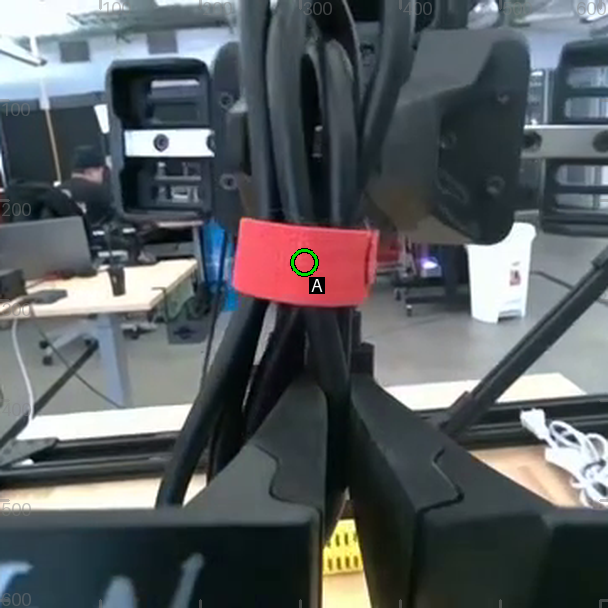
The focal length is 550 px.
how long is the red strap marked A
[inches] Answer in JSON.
{"value_in": 1.0}

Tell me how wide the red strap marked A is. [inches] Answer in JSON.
{"value_in": 0.5}

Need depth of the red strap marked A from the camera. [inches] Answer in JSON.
{"value_in": 3.6}

